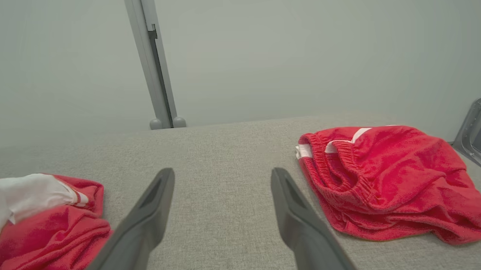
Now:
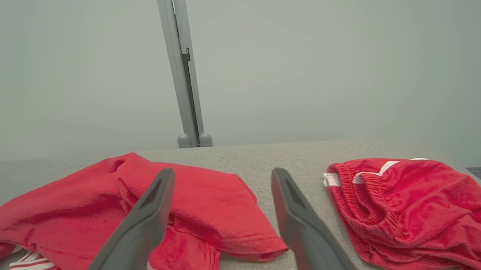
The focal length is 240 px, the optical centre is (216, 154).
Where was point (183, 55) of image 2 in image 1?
[149, 32]
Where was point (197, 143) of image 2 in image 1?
[170, 126]
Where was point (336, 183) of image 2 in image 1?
[308, 154]
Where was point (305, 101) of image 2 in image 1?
[279, 80]
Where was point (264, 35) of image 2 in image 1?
[234, 10]
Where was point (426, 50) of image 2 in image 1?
[397, 25]
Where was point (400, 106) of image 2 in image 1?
[372, 82]
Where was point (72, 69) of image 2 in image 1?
[28, 50]
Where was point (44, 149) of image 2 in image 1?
[4, 141]
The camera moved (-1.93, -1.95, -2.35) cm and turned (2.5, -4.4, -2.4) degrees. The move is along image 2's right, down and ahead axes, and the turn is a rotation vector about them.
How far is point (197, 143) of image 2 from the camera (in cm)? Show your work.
In image 1: (170, 126)
Lens distortion: small
Without the rotation = (170, 126) rotated by (-2.5, 4.4, 2.4) degrees = (190, 135)
Parallax in y = 135 - 143 = -8 px, too small to triangulate
Depth by eye: about 84.2 cm
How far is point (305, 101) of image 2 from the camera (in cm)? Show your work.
In image 1: (279, 80)
Lens distortion: small
Without the rotation = (279, 80) rotated by (-2.5, 4.4, 2.4) degrees = (301, 93)
Parallax in y = 93 - 101 = -8 px, too small to triangulate
Depth by eye: about 71.2 cm
